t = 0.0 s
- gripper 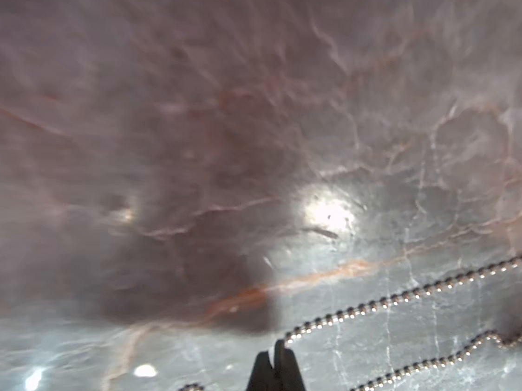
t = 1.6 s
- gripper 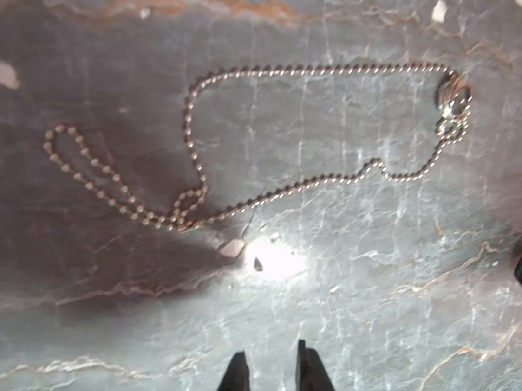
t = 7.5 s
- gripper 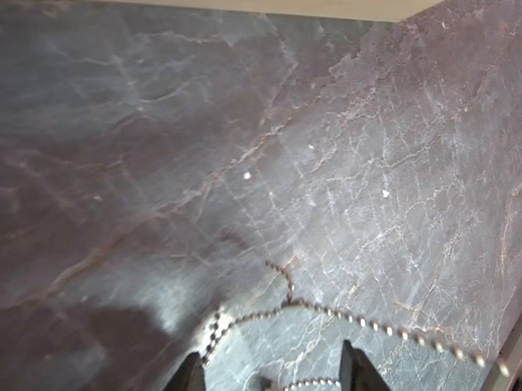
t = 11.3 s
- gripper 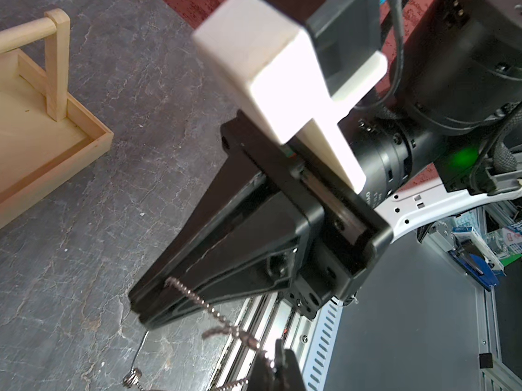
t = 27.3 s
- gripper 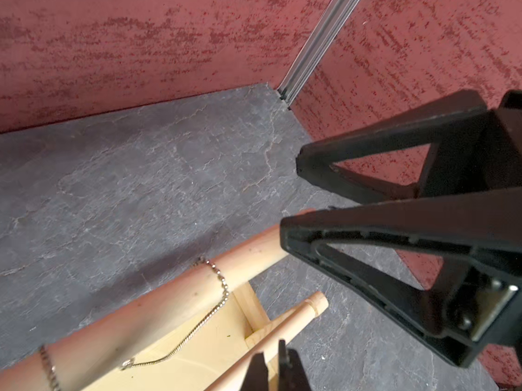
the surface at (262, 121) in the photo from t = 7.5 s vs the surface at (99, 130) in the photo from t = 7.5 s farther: surface at (262, 121) in the photo from t = 7.5 s
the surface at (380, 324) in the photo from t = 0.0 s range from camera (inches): 4
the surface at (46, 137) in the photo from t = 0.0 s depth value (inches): 3
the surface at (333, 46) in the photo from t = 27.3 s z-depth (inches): 25
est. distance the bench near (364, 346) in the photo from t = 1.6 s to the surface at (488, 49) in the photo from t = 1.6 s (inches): 6
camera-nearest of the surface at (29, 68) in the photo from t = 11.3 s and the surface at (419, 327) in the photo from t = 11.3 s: surface at (29, 68) in the photo from t = 11.3 s
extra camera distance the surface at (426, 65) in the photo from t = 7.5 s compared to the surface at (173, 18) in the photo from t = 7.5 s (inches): 4
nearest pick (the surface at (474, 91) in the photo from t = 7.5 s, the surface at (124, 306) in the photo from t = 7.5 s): surface at (124, 306) in the photo from t = 7.5 s
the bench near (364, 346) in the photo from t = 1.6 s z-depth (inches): 6
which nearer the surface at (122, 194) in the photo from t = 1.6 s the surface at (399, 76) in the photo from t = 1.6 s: surface at (122, 194) in the photo from t = 1.6 s
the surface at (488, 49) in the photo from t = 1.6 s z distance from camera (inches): 5
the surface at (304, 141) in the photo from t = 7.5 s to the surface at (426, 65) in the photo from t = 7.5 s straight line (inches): 5
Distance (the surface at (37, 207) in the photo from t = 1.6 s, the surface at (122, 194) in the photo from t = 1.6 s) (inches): 1
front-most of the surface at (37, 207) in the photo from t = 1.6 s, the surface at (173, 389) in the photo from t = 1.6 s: surface at (37, 207) in the photo from t = 1.6 s
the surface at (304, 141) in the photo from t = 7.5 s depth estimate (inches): 6
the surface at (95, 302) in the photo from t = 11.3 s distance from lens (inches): 14
